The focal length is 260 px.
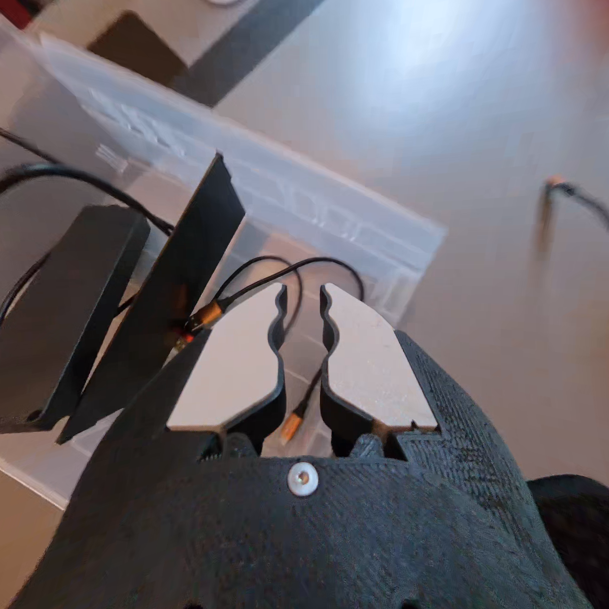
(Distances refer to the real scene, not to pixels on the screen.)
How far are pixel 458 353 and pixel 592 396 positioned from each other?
0.11m

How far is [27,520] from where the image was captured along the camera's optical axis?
23.3cm

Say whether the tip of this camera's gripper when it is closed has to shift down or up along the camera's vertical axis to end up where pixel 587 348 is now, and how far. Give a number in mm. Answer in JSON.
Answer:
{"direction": "down", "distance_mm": 45}

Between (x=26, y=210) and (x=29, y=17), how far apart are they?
4.996ft

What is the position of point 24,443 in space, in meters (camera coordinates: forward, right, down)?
(0.140, -0.154, 0.077)

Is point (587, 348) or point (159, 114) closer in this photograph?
point (159, 114)

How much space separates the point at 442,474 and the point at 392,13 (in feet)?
1.19

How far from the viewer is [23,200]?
0.21 m

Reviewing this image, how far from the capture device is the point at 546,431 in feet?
0.69

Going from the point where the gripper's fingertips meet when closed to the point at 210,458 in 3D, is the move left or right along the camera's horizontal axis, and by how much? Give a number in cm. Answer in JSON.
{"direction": "left", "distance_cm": 2.2}

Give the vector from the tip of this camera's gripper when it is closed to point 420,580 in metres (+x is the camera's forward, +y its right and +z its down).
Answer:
(-0.106, 0.018, 0.051)

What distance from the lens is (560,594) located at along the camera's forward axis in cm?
4.0

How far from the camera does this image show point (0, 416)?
0.401 ft

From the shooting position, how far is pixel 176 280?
0.18 metres

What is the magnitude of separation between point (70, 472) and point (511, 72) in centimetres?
44.2

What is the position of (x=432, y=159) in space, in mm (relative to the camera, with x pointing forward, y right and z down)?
(229, 115, -130)

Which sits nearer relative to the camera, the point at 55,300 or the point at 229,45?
the point at 55,300

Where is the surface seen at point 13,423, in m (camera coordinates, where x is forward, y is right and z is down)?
(0.122, -0.139, 0.057)

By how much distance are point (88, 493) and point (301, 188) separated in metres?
0.15

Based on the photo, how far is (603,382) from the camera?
0.689 feet

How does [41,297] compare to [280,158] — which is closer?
[280,158]

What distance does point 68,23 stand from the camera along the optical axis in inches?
10.03

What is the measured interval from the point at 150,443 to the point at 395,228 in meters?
0.14

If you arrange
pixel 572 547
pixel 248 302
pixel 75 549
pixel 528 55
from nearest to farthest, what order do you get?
pixel 75 549 < pixel 248 302 < pixel 572 547 < pixel 528 55

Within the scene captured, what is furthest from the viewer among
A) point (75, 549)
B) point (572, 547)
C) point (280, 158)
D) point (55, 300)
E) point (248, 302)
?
point (572, 547)

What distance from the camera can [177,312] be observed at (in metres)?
0.20

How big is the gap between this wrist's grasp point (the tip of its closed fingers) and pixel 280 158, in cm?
7.1
